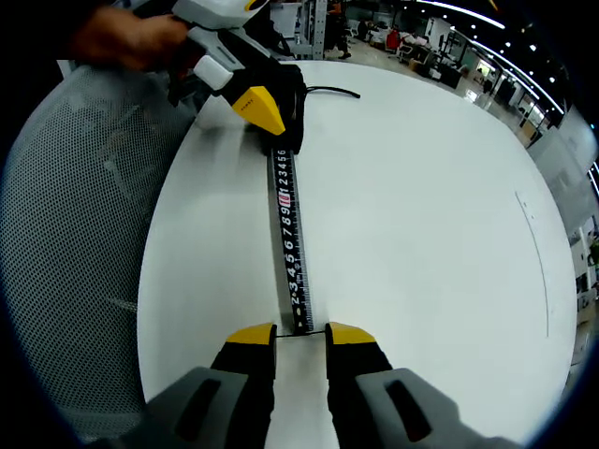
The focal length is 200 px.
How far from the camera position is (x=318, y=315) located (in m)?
0.131

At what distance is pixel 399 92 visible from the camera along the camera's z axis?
0.315 meters

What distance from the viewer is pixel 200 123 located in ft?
0.762

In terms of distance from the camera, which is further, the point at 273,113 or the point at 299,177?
the point at 299,177

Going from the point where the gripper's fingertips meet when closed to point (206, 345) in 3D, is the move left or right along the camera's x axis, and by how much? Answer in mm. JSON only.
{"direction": "left", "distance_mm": 75}

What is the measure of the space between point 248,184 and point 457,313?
9.18 inches

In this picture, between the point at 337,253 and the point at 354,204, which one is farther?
the point at 354,204

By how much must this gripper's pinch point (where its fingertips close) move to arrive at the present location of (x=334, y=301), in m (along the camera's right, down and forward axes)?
(0.019, -0.011, 0.010)

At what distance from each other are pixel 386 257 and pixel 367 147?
135 millimetres

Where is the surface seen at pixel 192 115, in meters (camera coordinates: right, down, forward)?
(-0.178, -0.187, 0.243)

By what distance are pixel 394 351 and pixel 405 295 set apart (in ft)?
0.152

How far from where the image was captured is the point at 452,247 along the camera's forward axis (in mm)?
158

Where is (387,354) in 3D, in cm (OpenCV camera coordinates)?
(6.3, 9.2, 11.8)

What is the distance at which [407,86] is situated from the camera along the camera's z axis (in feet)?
1.137

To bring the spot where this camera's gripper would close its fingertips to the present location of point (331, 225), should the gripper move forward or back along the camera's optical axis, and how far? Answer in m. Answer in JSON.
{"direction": "forward", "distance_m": 0.038}

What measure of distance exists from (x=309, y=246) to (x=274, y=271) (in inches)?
1.31

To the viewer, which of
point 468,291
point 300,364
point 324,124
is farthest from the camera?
point 324,124

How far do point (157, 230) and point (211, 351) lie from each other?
122 mm

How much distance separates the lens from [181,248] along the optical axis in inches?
5.86

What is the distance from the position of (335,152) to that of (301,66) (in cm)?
33.6

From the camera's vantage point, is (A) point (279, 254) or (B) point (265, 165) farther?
(B) point (265, 165)

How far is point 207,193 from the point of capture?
175 mm

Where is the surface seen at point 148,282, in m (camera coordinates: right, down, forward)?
(-0.137, 0.046, 0.132)

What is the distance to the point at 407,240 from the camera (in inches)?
6.28

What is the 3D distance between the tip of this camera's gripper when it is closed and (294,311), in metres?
0.012

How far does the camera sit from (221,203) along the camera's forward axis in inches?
6.68

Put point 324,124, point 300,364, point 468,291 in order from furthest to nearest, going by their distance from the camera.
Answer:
point 324,124 → point 468,291 → point 300,364
